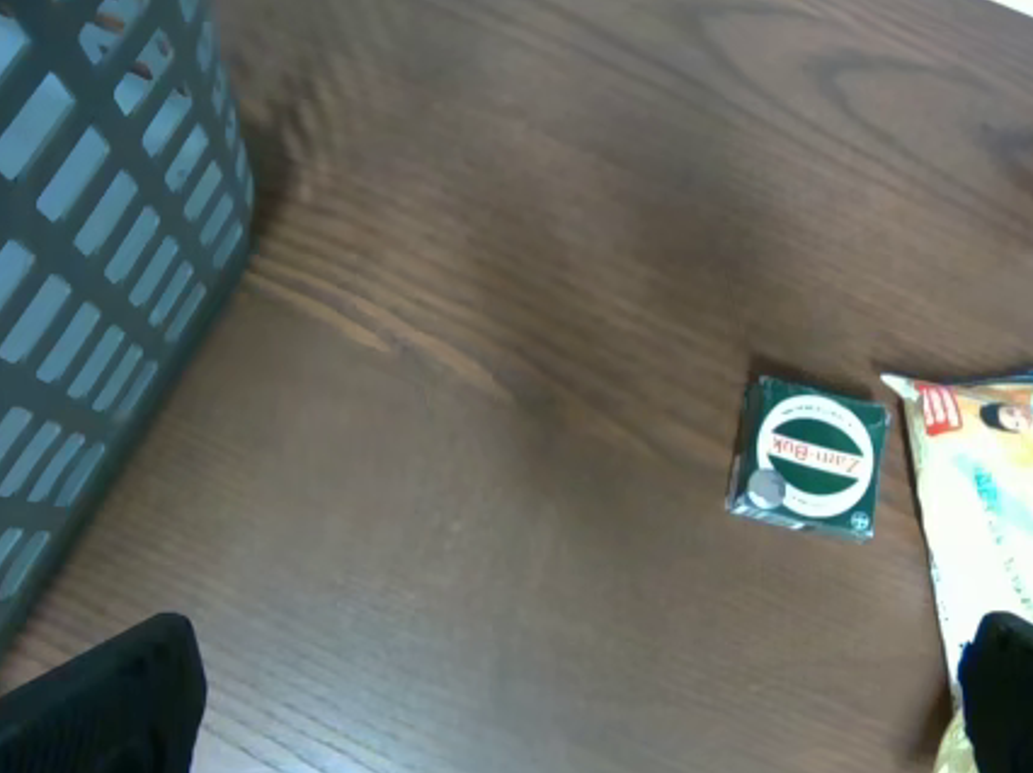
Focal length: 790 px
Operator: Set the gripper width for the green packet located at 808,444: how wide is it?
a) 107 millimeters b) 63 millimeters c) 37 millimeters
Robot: b
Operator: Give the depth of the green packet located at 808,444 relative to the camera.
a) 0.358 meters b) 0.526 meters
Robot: a
